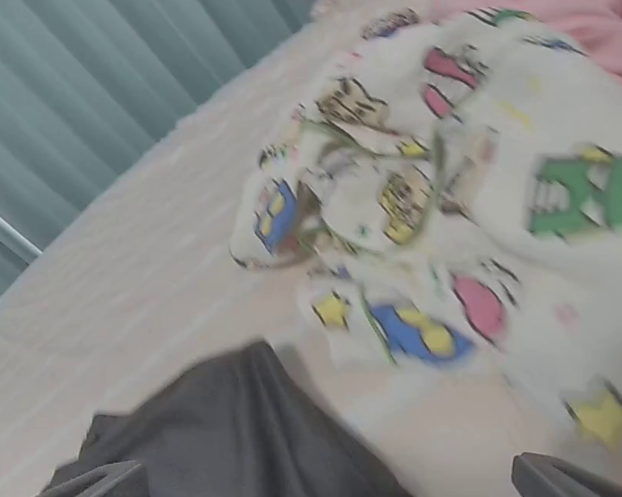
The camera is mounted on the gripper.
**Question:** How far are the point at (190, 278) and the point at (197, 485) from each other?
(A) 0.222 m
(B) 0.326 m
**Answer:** (A) 0.222 m

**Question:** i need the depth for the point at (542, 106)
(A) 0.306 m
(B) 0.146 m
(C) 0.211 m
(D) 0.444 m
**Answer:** (B) 0.146 m

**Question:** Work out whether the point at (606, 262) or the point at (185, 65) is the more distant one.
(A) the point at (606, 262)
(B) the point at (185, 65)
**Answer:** (B) the point at (185, 65)

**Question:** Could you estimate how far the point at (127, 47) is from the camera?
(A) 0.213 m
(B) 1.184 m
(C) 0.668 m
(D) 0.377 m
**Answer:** (B) 1.184 m

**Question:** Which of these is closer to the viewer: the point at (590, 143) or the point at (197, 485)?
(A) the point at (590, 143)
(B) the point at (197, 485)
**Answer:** (A) the point at (590, 143)

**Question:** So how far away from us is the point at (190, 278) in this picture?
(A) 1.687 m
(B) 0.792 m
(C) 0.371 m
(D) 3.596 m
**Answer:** (C) 0.371 m

